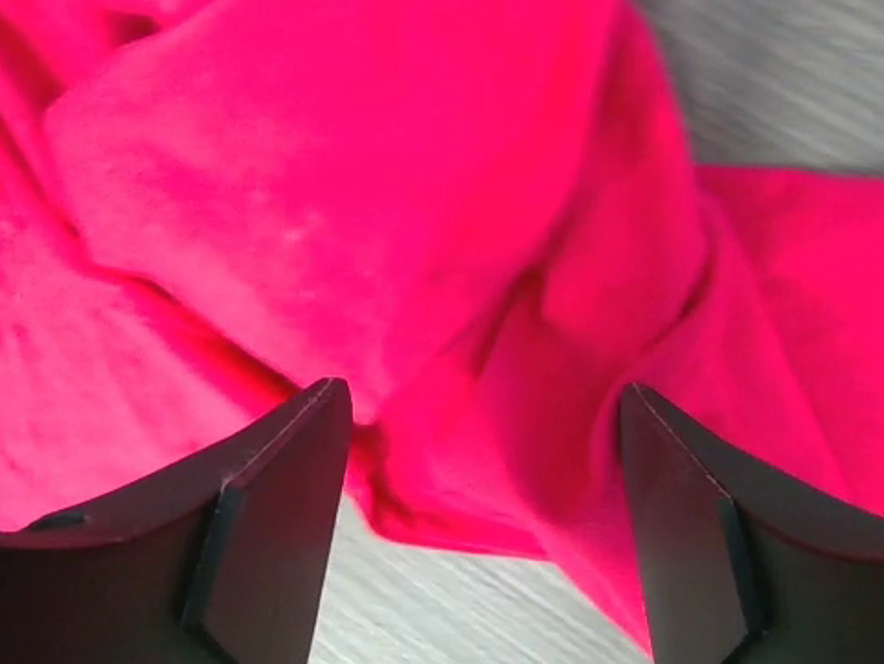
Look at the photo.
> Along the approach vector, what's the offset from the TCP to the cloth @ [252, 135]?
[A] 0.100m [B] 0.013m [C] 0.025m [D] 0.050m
D
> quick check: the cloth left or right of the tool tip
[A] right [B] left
B
